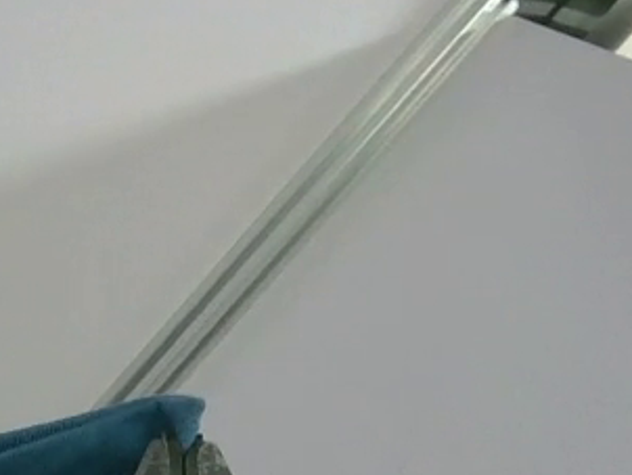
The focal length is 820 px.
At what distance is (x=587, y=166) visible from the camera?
575 millimetres

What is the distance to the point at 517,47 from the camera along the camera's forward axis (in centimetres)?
64.3

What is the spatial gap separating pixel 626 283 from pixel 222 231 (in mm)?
272

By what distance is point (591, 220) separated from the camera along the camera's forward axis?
555 millimetres

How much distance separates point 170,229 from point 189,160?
0.051 metres

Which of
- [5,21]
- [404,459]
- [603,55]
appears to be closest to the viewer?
[5,21]

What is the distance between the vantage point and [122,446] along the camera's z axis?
152mm

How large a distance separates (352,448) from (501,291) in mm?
141

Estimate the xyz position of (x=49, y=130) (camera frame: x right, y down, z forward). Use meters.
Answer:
(-0.158, -0.063, 0.478)

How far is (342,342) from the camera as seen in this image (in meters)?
0.579

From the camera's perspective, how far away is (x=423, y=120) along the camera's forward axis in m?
0.644

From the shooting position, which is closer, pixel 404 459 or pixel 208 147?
pixel 404 459

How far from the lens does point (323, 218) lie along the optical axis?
2.076ft

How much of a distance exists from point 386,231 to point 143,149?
187 mm

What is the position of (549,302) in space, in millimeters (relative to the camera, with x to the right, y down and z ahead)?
(145, 43, 538)

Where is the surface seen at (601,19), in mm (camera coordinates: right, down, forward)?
(300, -228, 963)

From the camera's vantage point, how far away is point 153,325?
607mm

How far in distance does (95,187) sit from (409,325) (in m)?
0.228

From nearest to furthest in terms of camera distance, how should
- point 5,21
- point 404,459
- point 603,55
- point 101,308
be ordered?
point 5,21, point 404,459, point 101,308, point 603,55

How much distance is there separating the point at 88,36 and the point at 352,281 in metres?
0.250

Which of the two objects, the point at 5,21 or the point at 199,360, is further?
the point at 199,360

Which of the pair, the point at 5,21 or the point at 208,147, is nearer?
the point at 5,21

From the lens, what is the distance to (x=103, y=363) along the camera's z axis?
0.588m
